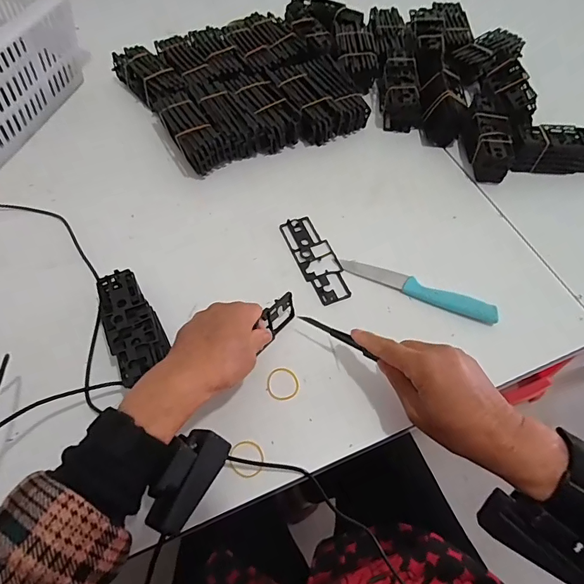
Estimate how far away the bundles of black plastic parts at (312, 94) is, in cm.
60.4
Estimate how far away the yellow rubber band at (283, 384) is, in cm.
41.3
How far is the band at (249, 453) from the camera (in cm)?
37.8
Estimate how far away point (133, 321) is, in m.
0.405
